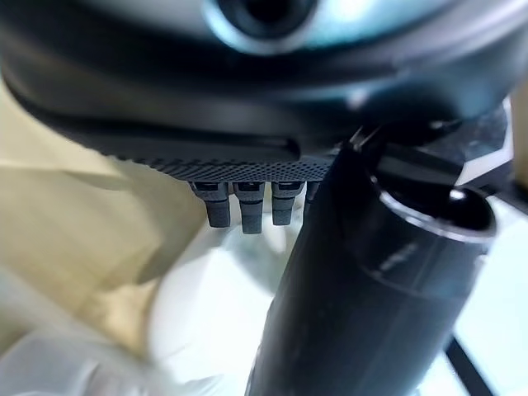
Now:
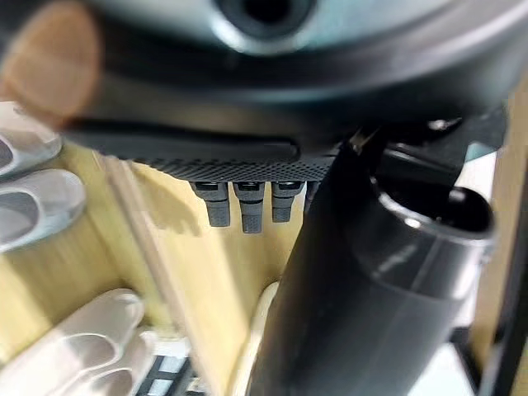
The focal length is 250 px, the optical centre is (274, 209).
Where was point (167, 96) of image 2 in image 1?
on the gripper
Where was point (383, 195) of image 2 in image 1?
on the gripper
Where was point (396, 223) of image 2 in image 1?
on the gripper
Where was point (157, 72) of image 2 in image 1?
on the gripper
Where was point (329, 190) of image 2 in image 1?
on the gripper
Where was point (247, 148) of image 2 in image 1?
on the gripper
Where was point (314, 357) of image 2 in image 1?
on the gripper
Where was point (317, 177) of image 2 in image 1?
on the gripper
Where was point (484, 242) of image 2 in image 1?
on the gripper
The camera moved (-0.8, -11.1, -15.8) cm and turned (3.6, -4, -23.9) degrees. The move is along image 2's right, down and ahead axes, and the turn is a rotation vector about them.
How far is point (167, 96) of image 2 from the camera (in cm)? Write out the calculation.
In image 1: it moves with the camera, so can't triangulate
Depth: about 5.2 cm
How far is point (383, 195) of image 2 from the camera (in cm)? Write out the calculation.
In image 1: it moves with the camera, so can't triangulate
Depth: about 5.1 cm
